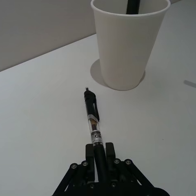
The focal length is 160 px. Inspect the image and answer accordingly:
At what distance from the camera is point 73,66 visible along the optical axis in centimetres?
27.9

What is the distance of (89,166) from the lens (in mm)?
142

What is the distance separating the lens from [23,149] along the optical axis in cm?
16.3

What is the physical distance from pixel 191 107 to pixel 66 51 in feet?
0.781

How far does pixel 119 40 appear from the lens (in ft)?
0.573

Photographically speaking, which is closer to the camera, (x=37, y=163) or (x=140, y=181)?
(x=140, y=181)

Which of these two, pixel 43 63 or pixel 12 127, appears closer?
pixel 12 127

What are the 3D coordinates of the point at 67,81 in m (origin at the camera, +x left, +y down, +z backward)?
(0.047, -0.025, -0.248)

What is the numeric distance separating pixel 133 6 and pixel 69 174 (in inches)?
7.85

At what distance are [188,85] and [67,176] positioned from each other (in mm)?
213

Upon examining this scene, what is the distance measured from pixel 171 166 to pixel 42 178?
11.9 cm

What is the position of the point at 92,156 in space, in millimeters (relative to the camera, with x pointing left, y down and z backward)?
(6, 53, -148)

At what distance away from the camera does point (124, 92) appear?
0.754 feet

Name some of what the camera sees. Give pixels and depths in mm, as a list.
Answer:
- pen holder [129, 45]: 177 mm

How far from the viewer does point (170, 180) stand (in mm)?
144

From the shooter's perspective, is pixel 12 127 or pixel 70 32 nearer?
pixel 12 127

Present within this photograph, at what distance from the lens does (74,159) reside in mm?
156

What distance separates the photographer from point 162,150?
16.5 cm
